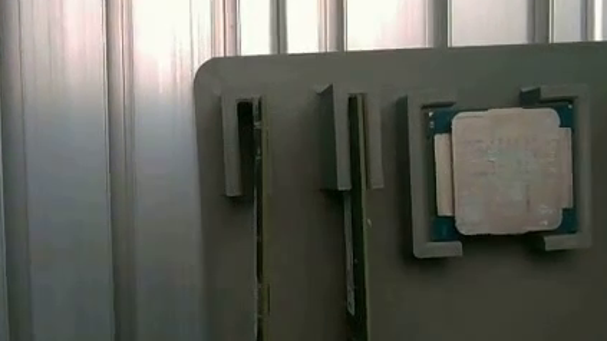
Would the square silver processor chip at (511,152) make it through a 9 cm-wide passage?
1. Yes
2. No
1

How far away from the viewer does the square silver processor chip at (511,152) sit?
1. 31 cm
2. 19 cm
2

